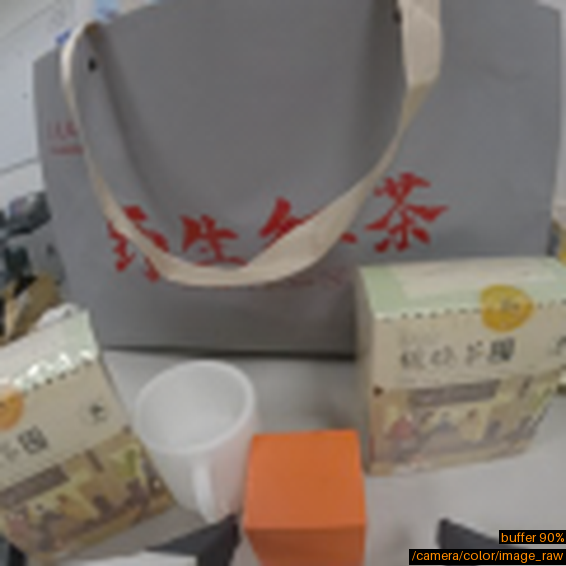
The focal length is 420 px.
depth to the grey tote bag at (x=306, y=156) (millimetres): 174
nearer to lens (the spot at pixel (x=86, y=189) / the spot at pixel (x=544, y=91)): spot at pixel (x=544, y=91)
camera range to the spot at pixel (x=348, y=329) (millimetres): 253
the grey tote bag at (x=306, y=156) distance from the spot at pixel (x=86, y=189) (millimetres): 143
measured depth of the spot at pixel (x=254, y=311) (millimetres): 246
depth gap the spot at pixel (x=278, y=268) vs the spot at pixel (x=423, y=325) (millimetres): 38
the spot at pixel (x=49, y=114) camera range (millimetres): 217
